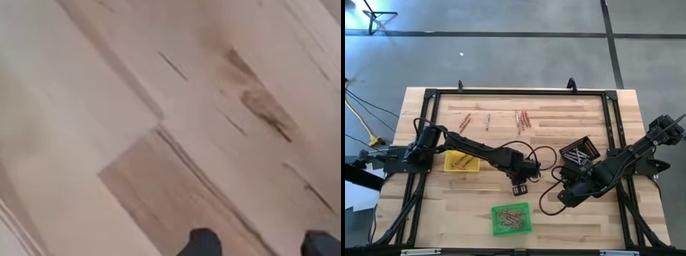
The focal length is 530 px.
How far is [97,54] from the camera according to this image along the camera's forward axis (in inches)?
10.18

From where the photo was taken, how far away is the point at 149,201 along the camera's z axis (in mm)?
252

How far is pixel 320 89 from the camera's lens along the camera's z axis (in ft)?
0.793

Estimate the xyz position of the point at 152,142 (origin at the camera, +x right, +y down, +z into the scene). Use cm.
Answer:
(-0.8, 0.7, 25.3)

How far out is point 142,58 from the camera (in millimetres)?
255

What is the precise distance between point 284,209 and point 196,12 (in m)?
0.101

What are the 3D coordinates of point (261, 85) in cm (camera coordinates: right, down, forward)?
(4.3, -2.0, 24.6)

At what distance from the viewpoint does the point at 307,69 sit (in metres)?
0.243

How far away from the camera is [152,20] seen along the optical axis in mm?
255

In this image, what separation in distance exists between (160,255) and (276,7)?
0.129 meters

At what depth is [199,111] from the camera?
25.0cm

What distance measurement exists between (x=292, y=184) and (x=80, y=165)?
0.332ft

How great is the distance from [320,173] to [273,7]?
8.0 centimetres

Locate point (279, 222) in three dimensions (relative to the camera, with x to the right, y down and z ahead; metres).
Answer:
(0.051, 0.044, 0.242)

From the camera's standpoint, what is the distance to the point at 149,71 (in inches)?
10.01

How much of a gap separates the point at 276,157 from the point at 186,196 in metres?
0.046

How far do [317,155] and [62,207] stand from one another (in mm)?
124

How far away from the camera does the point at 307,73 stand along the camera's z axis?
0.243 metres
